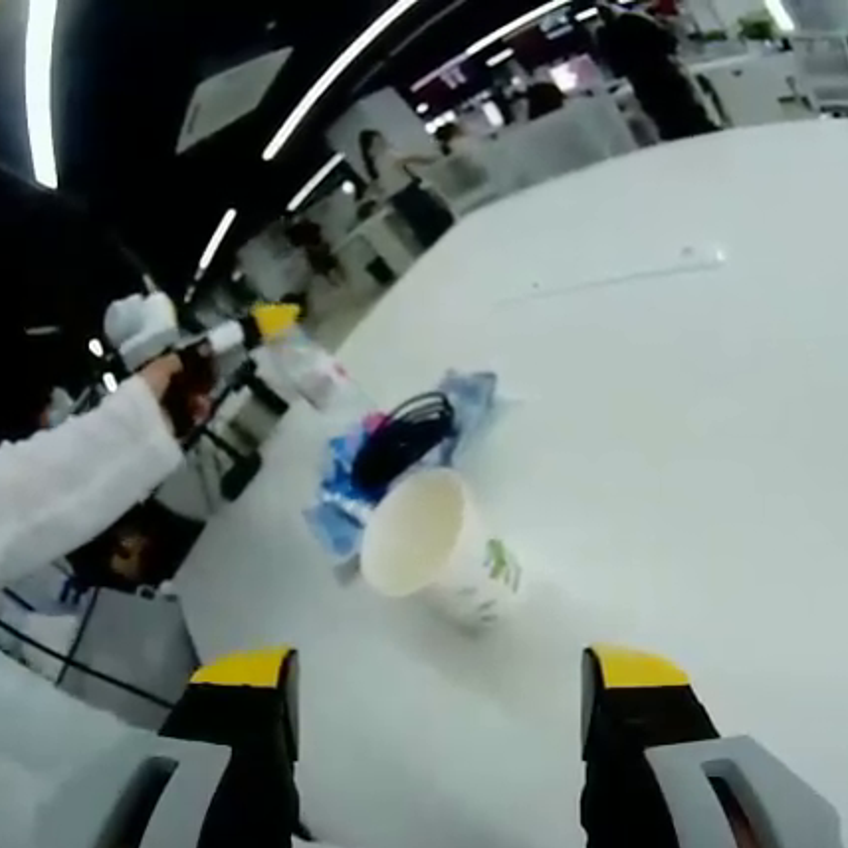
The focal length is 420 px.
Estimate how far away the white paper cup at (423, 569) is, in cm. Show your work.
True size ≈ 5.6 cm
Edges: (387, 595), (484, 527)
Apparent size = √((484 - 387)² + (595 - 527)²) = 118 px
Distance = focal length × true size / apparent size = 420 × 5.6 / 118 = 19.9 cm
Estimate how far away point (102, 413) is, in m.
0.30
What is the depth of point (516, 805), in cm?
15.0
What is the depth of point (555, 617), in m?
0.21
